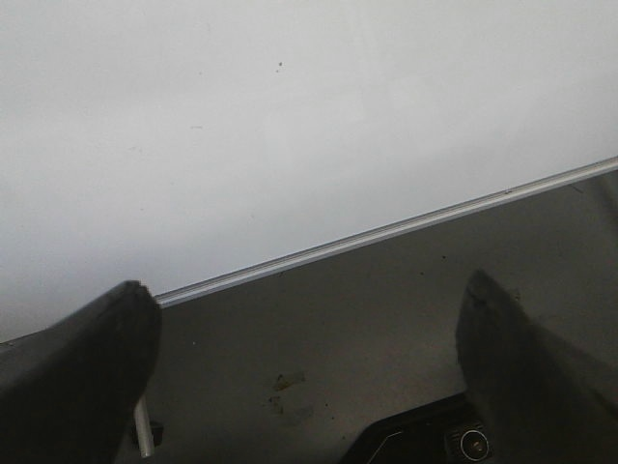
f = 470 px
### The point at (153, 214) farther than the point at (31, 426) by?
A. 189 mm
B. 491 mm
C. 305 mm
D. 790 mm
C

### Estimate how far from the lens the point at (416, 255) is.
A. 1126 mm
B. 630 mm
A

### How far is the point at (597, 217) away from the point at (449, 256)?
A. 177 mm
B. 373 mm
B

